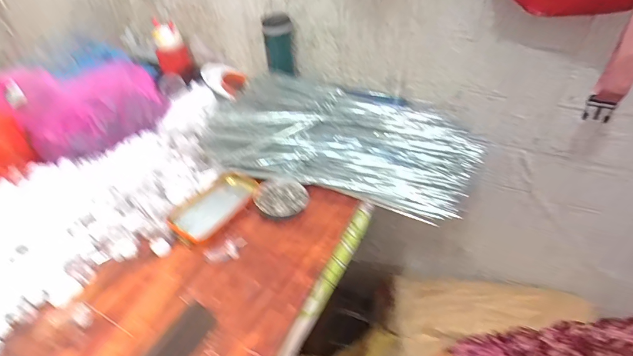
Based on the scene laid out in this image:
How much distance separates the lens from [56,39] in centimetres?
123.0

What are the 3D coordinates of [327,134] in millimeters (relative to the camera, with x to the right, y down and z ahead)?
(19, -77, 701)

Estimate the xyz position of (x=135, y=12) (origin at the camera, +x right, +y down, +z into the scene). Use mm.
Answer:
(-472, -431, 1019)

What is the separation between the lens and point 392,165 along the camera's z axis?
658 millimetres

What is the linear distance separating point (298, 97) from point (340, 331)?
2.698 feet

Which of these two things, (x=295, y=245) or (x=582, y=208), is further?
(x=582, y=208)

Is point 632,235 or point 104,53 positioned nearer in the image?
point 632,235

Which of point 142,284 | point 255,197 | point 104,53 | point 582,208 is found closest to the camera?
point 142,284

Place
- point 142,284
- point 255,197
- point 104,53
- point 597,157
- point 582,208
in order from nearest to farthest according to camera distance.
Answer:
point 142,284 < point 255,197 < point 597,157 < point 582,208 < point 104,53

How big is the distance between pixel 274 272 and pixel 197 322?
0.117 m

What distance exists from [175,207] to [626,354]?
564mm

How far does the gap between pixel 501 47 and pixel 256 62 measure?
0.546m

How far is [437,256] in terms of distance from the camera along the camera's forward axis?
1.097 m

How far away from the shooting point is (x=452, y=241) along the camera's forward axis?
1.040 m

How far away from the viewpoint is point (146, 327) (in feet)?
1.565

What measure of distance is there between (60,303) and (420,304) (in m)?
0.698

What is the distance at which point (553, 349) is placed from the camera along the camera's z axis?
0.312m

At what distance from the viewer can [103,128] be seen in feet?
2.323

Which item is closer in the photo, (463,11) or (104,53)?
(463,11)

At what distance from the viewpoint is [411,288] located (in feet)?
3.116

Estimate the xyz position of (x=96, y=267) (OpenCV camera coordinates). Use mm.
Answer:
(-308, 125, 550)

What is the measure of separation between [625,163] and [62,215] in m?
0.964

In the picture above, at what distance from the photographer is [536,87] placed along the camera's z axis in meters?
0.708
